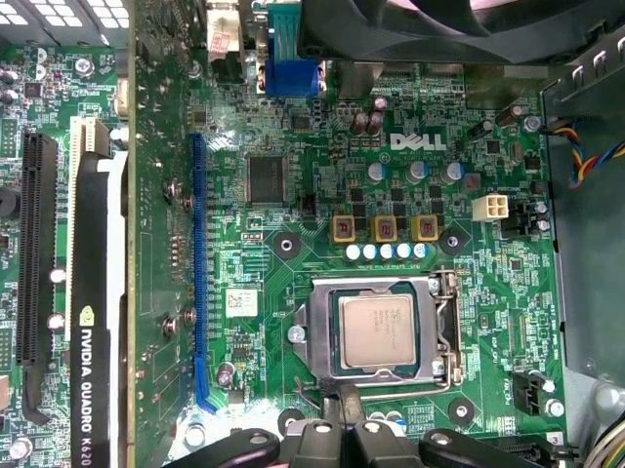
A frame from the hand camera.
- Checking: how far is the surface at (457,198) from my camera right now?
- That's 0.18 metres.
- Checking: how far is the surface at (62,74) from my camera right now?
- That's 0.16 metres.
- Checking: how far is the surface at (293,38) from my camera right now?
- That's 0.14 metres.
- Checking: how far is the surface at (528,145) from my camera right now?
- That's 0.18 metres.
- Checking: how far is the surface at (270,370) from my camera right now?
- That's 0.16 metres.
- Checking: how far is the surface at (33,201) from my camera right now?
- That's 0.15 metres.
